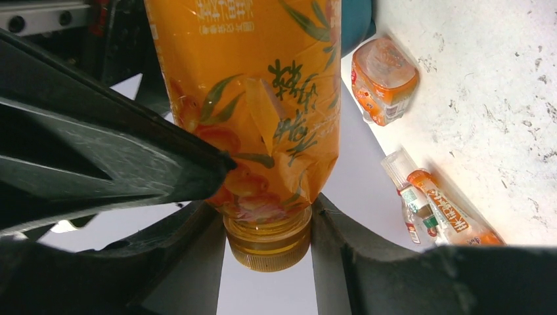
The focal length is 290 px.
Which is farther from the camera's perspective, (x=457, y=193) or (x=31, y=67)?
(x=457, y=193)

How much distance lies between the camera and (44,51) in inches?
2.93

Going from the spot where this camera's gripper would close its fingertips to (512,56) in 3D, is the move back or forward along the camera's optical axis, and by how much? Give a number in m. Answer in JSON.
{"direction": "forward", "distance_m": 0.127}

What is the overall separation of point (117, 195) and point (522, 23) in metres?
0.34

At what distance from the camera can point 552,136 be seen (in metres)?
0.28

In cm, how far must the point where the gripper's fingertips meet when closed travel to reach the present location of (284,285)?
65.7

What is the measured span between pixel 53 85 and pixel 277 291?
75.3cm

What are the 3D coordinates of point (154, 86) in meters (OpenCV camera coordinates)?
(-0.076, -0.047, 0.176)

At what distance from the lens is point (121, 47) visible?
0.14m

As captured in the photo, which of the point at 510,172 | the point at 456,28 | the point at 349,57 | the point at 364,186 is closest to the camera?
the point at 456,28

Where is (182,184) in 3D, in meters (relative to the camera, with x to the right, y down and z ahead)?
(-0.027, 0.007, 0.081)

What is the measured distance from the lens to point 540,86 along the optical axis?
0.27 m

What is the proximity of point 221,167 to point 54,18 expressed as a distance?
90 mm

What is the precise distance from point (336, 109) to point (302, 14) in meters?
0.03

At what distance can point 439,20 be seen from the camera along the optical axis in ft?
1.12

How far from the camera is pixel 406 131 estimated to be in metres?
0.56

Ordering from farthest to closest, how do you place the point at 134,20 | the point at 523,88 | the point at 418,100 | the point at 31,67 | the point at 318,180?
1. the point at 418,100
2. the point at 523,88
3. the point at 134,20
4. the point at 318,180
5. the point at 31,67

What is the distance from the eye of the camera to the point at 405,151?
61.3 centimetres

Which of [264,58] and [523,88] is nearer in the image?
[264,58]

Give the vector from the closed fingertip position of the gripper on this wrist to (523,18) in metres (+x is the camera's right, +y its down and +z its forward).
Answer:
(0.224, -0.143, 0.101)

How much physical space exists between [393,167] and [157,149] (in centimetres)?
61.3

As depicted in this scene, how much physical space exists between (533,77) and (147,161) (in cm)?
34.6

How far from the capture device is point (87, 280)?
0.147 ft

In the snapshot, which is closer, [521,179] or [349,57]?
[521,179]

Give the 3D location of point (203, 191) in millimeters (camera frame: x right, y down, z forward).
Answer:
(-21, 9, 82)

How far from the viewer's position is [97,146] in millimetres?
77

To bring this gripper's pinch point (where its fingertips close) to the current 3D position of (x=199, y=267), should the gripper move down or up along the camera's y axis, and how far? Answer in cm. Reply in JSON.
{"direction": "down", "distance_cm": 1.8}
